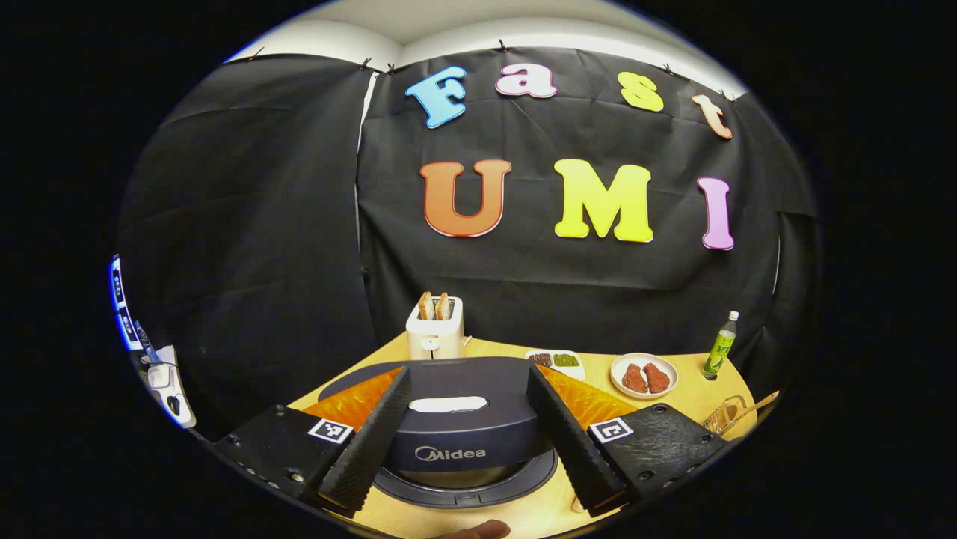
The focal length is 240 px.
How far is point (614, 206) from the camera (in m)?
0.629
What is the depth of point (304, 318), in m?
0.672
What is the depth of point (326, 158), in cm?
65.0
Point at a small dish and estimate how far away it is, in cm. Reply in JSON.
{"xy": [555, 361], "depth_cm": 54.3}
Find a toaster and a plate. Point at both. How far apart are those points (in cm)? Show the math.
Toaster: at (435, 329), depth ≈ 45.7 cm
Plate: at (644, 376), depth ≈ 41.7 cm
Gap across the image ≈ 51.2 cm
Depth gap = 45.7 − 41.7 = 4.0 cm
Straight-line distance = √(gap across the image² + depth gap²) = √(51.2² + 4.0²) = 51.4 cm
